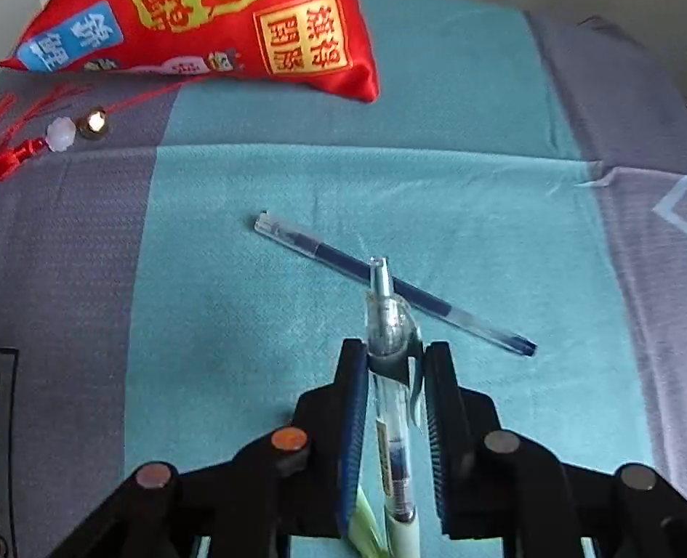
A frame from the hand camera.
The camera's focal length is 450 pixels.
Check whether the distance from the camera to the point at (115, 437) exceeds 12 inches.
No
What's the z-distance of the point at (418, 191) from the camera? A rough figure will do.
9 inches
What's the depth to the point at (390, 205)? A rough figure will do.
9 inches
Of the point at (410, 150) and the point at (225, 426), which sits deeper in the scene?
The point at (410, 150)
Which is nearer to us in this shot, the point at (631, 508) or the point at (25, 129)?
The point at (631, 508)
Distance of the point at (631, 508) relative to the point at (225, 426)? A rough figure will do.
6 inches
